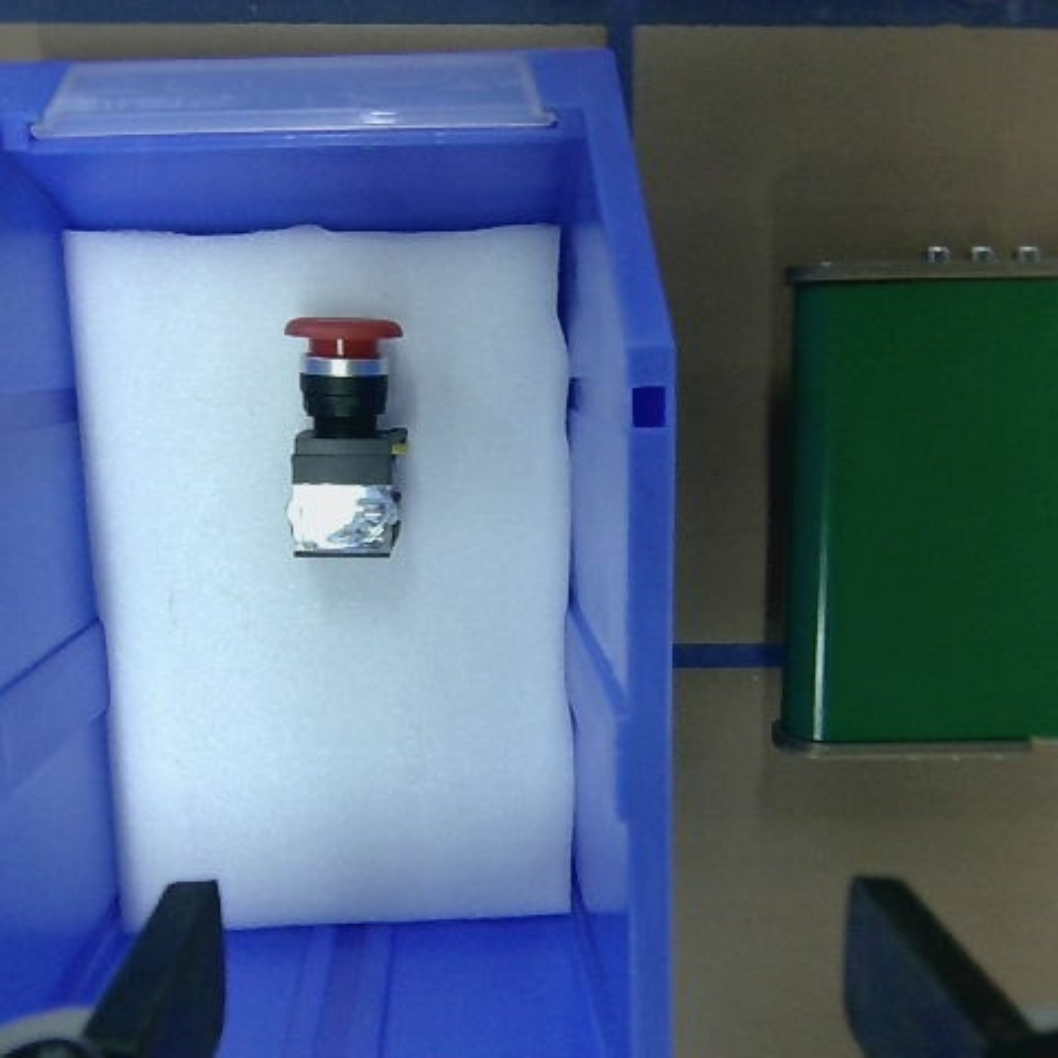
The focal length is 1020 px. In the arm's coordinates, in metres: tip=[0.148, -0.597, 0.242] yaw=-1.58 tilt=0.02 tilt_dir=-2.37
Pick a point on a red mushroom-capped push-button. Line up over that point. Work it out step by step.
Red mushroom-capped push-button: pixel (338, 336)
Spot straight below the gripper: (493, 616)
Offset right in the image ~ -0.049 m
Offset up in the image ~ 0.099 m
Image right, in the arm's axes = (cos(yaw), sin(yaw)) = (cos(-1.58), sin(-1.58)) = (-0.009, -1.000)
Image up, in the arm's axes = (-sin(yaw), cos(yaw)) = (1.000, -0.009)
Move = offset right * image right + offset up * image up = -0.049 * (-0.009, -1.000) + 0.099 * (1.000, -0.009) = (0.099, 0.048) m
Target = tip + move = (0.148, -0.597) + (0.099, 0.048) = (0.247, -0.549) m
Distance to move = sqrt(0.099**2 + 0.048**2) = 0.110 m
Lined up before the move (within 0.02 m)? 0.110 >= 0.02, so no
